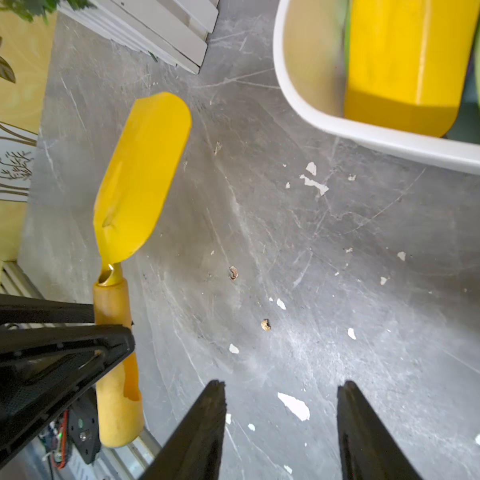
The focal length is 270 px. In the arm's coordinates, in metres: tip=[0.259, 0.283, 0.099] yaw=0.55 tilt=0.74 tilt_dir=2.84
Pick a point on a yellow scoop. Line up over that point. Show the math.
Yellow scoop: pixel (144, 172)
Where the gripper would land: (352, 335)
Gap right in the picture ≈ -0.081 m
Gap up in the picture ≈ 0.087 m
Picture right, in the arm's axes = (cos(yaw), sin(yaw)) = (cos(0.55), sin(0.55)) = (0.853, 0.523)
Picture up, in the arm's axes = (-sin(yaw), cos(yaw)) = (-0.523, 0.853)
Move = gap right × picture right + gap up × picture up = -0.081 × (0.853, 0.523) + 0.087 × (-0.523, 0.853) = (-0.115, 0.032) m
Goal = tip + move = (0.259, 0.283) + (-0.115, 0.032) = (0.144, 0.315) m
Length of the move = √((-0.115)² + 0.032²) = 0.119 m
Already lined up (within 0.02 m)? 0.119 ≥ 0.02, so no
